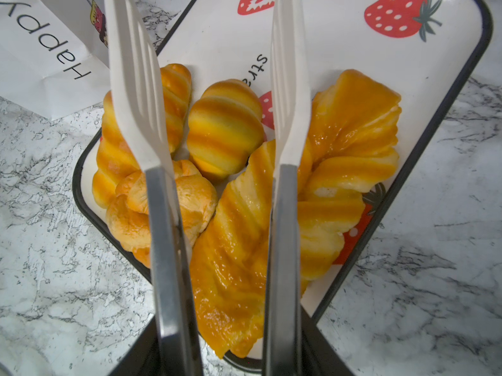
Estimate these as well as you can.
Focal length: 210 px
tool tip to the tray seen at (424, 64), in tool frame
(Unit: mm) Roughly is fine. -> 175 mm right; 91 mm up; 153 mm forward.
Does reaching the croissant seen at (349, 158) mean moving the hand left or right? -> Right.
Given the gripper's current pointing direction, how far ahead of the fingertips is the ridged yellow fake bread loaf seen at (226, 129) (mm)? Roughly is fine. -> 110 mm.
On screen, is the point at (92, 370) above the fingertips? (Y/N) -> N.
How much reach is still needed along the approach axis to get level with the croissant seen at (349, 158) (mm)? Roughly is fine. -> 81 mm.
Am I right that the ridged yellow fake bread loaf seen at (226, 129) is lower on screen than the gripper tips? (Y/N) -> N.
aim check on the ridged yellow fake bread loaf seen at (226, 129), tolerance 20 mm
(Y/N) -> N.
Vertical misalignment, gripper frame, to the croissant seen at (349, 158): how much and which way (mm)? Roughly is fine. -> 34 mm up.
